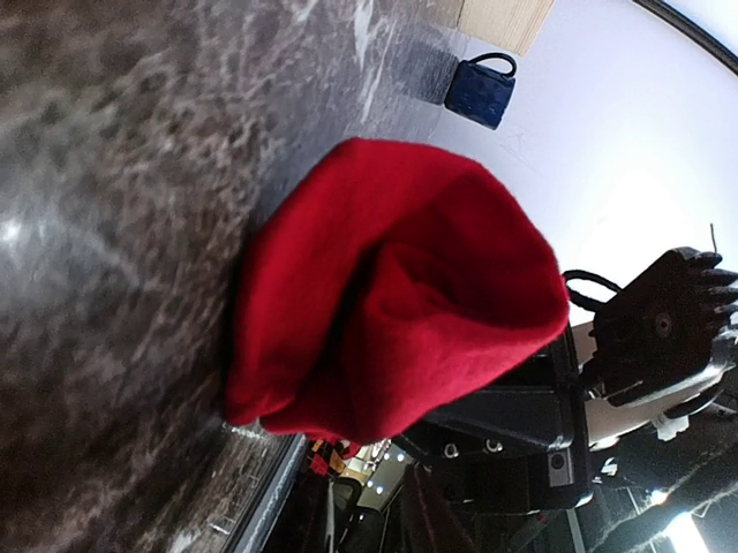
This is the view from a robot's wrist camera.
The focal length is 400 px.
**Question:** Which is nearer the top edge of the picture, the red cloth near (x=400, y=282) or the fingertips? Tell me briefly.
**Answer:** The red cloth near (x=400, y=282) is nearer the top of the picture than the fingertips.

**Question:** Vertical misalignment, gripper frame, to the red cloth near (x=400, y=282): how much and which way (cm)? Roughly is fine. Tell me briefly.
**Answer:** 5 centimeters up in the tool frame.

